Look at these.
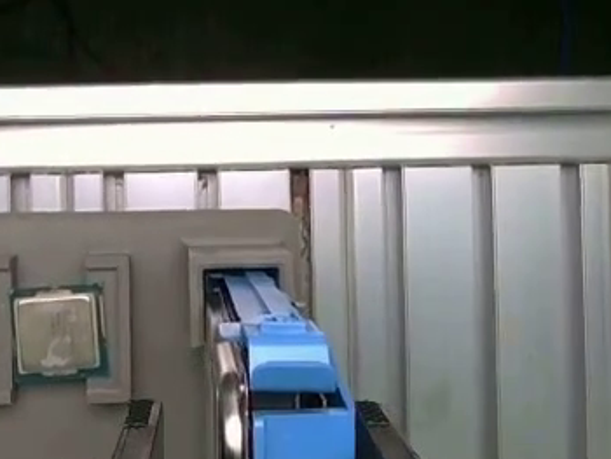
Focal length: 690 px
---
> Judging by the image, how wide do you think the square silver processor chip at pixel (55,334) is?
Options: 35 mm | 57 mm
35 mm
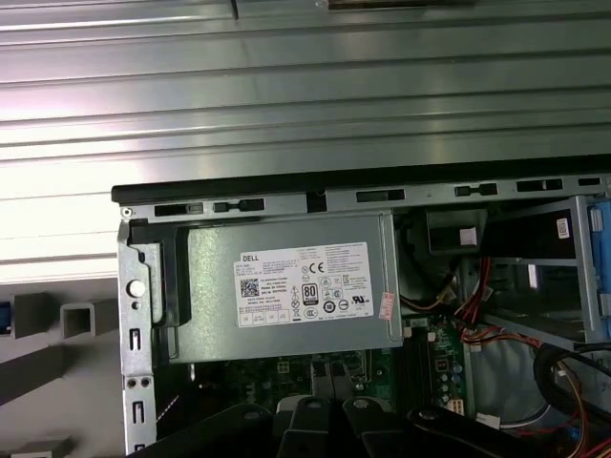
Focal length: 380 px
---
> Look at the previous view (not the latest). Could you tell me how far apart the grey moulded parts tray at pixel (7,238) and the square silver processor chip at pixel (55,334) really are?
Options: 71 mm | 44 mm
44 mm
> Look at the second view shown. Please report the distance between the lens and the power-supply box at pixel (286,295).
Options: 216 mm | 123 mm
216 mm
